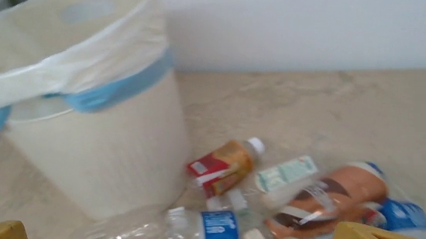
Q: Which way is the blue label at (220, 235), left or right of the gripper jaws?
A: Right.
Q: Report the distance the blue label at (220, 235) lies ahead of the fingertips along the gripper's heading.
A: 19.6 cm.
